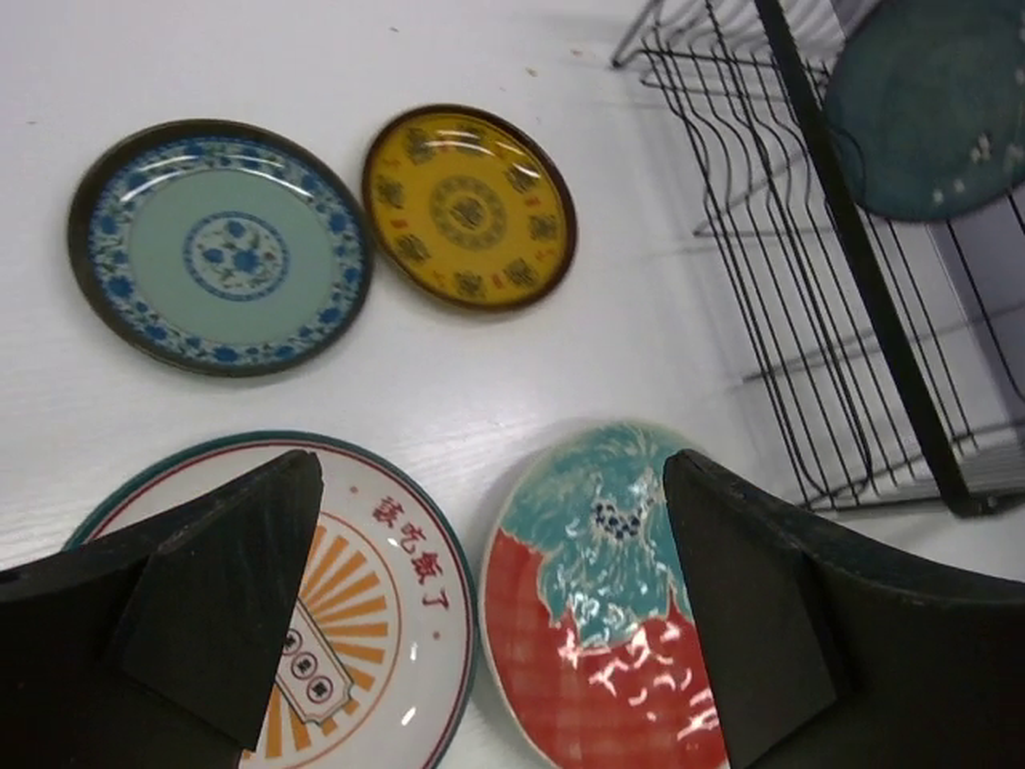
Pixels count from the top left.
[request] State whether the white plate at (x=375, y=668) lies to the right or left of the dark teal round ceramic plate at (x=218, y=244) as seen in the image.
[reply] right
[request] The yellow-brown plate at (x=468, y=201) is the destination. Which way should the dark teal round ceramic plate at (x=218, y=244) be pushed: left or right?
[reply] right
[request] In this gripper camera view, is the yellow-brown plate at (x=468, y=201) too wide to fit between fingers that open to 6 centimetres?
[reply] yes
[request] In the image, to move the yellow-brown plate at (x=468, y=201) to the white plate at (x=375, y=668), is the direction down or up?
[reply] down
